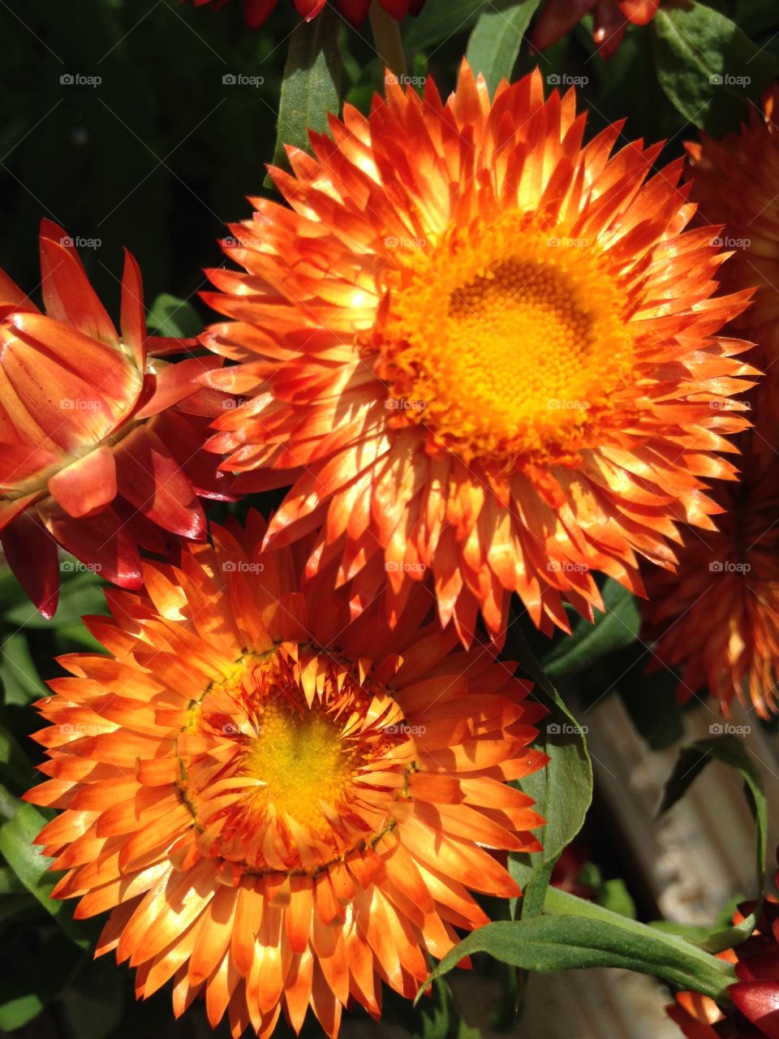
Q: How far is the yellow disc floret at (504, 340) from where the picture was taken?
(A) 6.5 inches (B) 3.3 inches
A: (A) 6.5 inches
Q: What's the distance to the green leaf at (593, 946) from the camera position?
(A) 4.1 inches (B) 2.7 inches (C) 6.4 inches (D) 10.0 inches
A: (C) 6.4 inches
Q: quick check: point (49, 128) or the orange strawflower at (478, 352) closer to cam?
(A) the orange strawflower at (478, 352) (B) point (49, 128)
A: (A) the orange strawflower at (478, 352)
Q: What's the camera's distance to point (427, 429)?
(A) 3.3 inches (B) 6.1 inches
A: (B) 6.1 inches
